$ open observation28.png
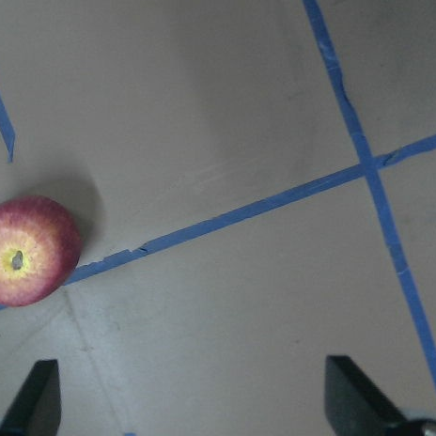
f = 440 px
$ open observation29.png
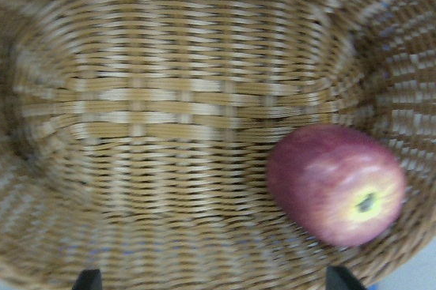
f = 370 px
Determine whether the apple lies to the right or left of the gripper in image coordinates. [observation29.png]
Right.
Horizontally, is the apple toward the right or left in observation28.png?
Left.
